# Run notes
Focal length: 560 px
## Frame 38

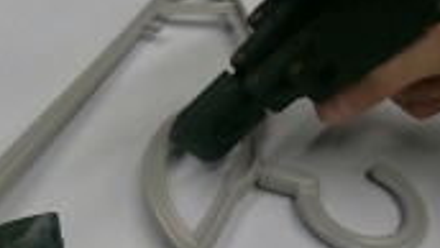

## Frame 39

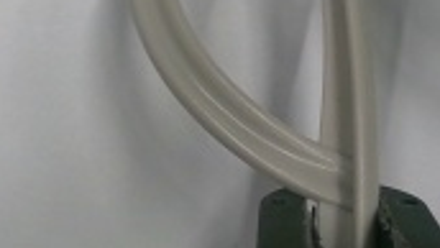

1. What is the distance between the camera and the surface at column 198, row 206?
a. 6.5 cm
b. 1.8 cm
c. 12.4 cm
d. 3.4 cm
c
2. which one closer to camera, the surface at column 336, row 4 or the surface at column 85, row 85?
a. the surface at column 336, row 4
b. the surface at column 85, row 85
a
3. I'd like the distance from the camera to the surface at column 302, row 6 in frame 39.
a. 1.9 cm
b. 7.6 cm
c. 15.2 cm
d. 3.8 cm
c
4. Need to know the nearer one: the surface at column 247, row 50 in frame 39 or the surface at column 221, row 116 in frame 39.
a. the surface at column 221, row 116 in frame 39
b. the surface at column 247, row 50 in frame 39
a
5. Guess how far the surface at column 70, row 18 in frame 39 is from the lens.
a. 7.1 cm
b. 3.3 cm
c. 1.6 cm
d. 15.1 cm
d
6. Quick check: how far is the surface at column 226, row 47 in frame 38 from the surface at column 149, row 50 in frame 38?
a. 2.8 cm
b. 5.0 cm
b
